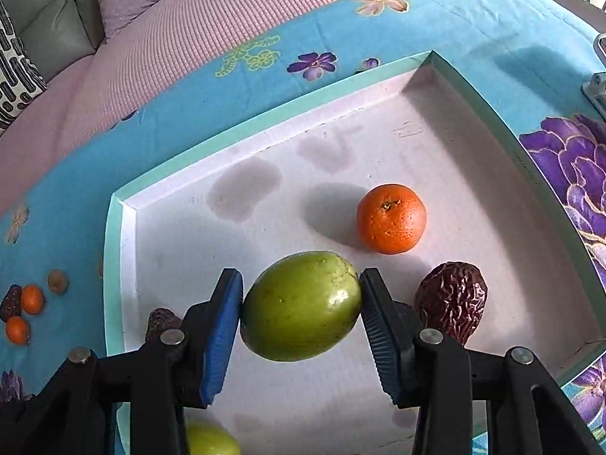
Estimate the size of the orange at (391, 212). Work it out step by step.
Physical span ≈ 3.8 cm
Opposite edges: (391, 184), (391, 254)
Span in the image = 254 - 184 = 70 px
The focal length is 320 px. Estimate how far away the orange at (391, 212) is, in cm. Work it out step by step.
Distance from the camera = focal length * physical span / span in the image = 320 * 3.8 / 70 = 17.4 cm
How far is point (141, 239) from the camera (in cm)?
24.9
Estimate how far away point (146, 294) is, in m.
0.221
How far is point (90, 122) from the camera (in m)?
0.427
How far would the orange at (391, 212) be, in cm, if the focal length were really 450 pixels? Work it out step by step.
Distance from the camera = focal length * physical span / span in the image = 450 * 3.8 / 70 = 24.4 cm
